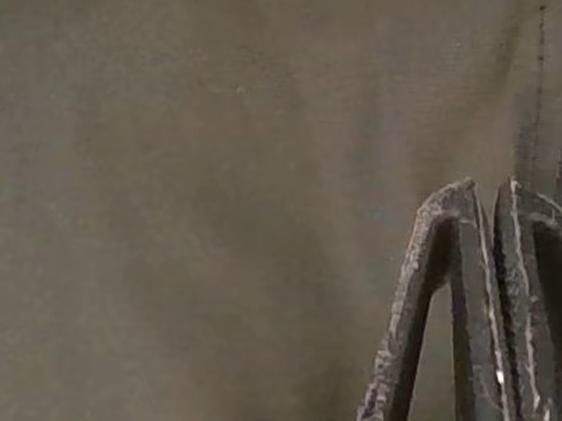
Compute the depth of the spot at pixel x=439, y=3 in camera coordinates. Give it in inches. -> Approximately 6.0 in.
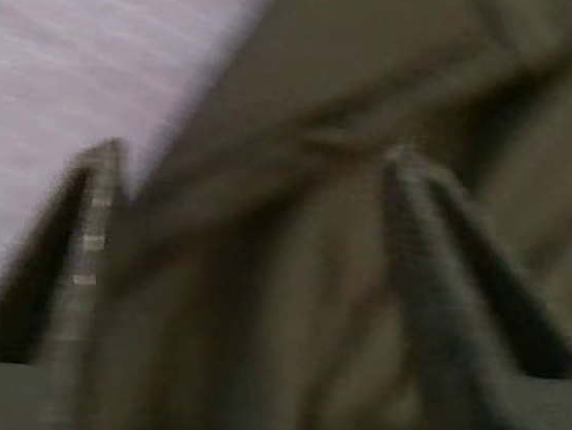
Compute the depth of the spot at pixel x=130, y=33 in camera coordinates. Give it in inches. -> Approximately 6.2 in.
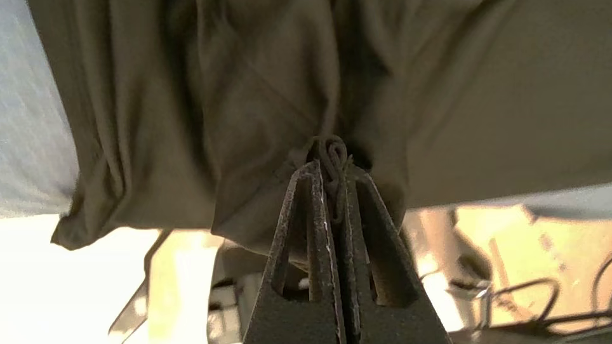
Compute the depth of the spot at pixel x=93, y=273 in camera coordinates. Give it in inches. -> Approximately 25.7 in.
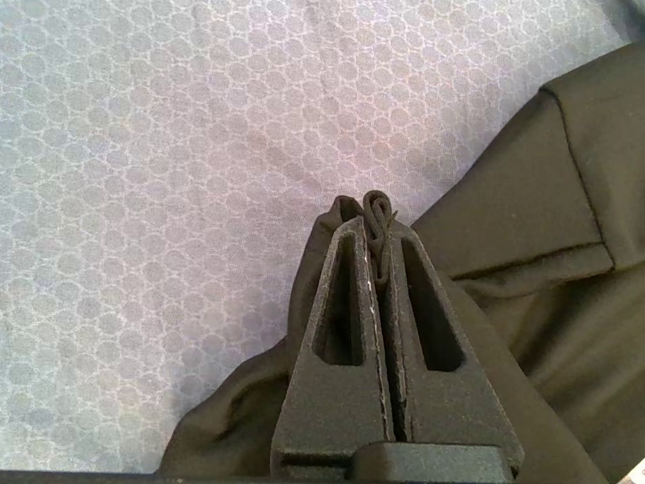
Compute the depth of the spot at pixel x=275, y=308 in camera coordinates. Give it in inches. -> Approximately 6.0 in.
